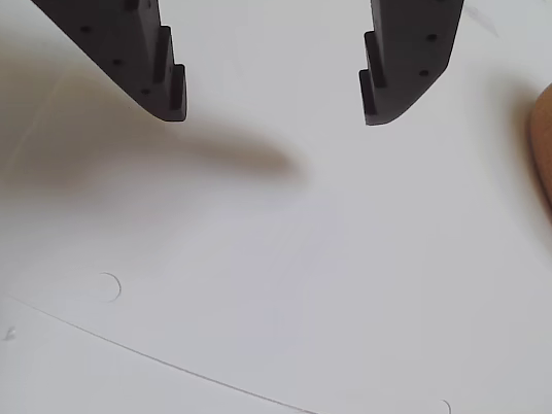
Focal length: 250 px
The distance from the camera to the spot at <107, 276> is 11.0 cm.
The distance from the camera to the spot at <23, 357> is 9.0 cm.
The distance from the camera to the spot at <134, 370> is 10.2 cm.
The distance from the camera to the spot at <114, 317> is 10.5 cm.
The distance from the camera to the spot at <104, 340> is 10.1 cm.
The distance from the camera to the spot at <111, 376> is 9.8 cm.
